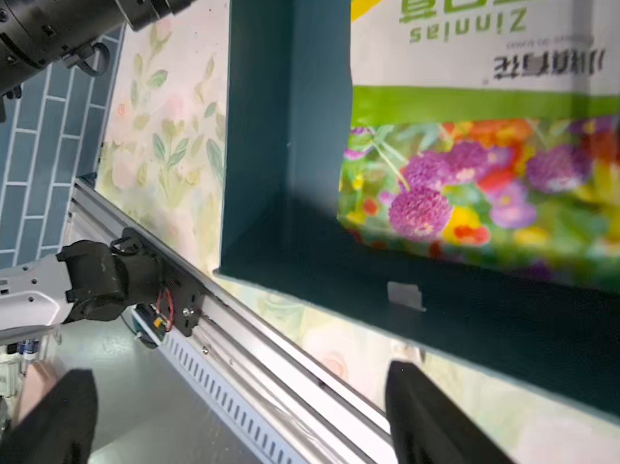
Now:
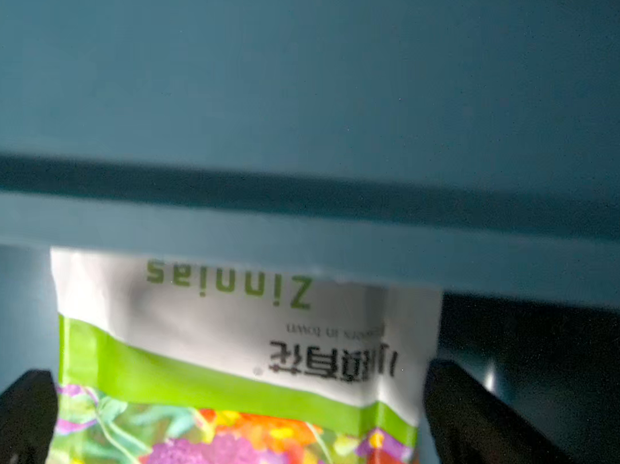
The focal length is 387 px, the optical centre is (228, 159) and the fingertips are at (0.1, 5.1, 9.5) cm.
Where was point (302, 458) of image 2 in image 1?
[523, 148]
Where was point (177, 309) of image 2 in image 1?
[429, 54]
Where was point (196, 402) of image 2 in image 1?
[440, 117]
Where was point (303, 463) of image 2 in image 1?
[524, 152]
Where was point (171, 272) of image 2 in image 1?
[425, 32]
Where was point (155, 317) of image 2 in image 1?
[414, 63]
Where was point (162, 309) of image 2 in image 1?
[419, 57]
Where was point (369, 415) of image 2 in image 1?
[580, 104]
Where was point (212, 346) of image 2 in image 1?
[452, 72]
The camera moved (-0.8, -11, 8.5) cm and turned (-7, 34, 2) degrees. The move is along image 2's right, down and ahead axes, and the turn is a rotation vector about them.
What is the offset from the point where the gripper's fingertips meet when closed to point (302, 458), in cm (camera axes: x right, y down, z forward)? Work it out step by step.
In image 1: (523, 148)
Lens distortion: small
Corrected for the turn = (523, 148) rotated by (7, -34, -2) degrees = (250, 101)
Parallax in y = 101 - 458 = -357 px
Pixels from centre = 101 - 159 = -58 px
Depth = (focal length × move down - pixels from centre × move ahead) / parallax = (387 × (-11) - (-58) × 8.5) / (-357) = (-4257 - (-493)) / (-357) = -3764 / (-357) = 10.5 cm
Right of the camera ≈ 2.0 cm
Down from the camera ≈ 7.6 cm
From the fingertips = (right, down, depth) - fingertips = (2.0, 7.6, 10.5) - (0.1, 5.1, 9.5) = (1.9, 2.5, 1.0) cm
Between the fingers? no
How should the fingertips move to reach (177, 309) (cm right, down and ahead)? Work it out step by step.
In image 1: (429, 54)
Lens distortion: small, but non-square pixels can throw off triangulation
Depth ≈ 11.0 cm
Right of the camera ≈ -1.4 cm
Down from the camera ≈ 4.0 cm
From the fingertips = (right, down, depth) - fingertips = (-1.4, 4.0, 11.0) - (0.1, 5.1, 9.5) = (-1.5, -1.1, 1.5) cm
Between the fingers? no
